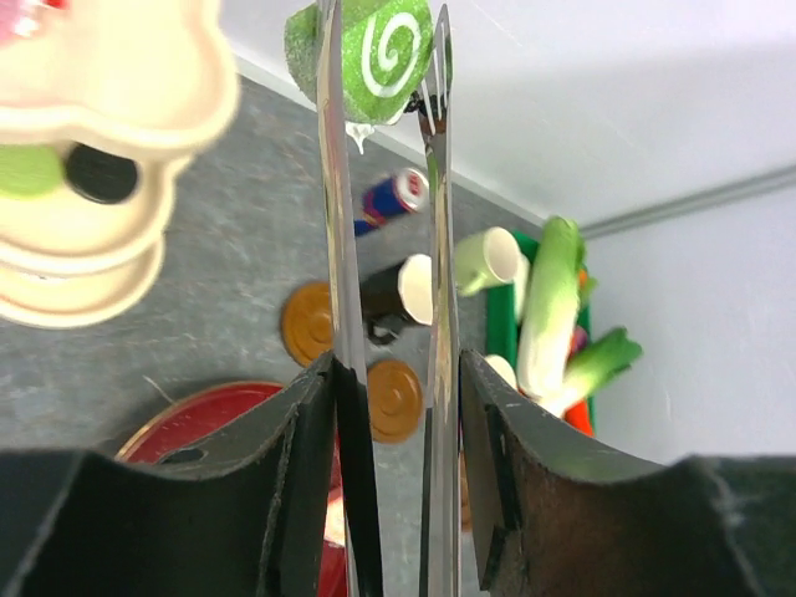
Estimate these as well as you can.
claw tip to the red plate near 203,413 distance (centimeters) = 41
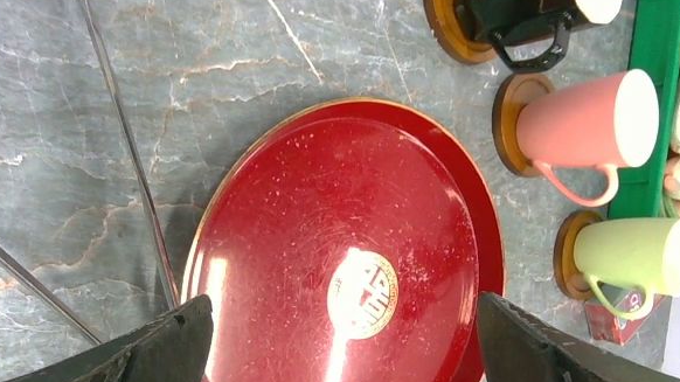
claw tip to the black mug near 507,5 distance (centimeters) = 32
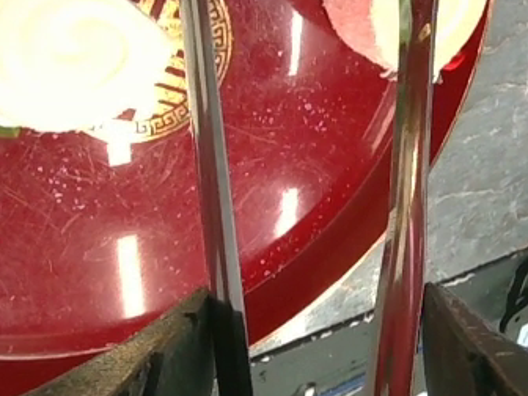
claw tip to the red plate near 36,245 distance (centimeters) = 14
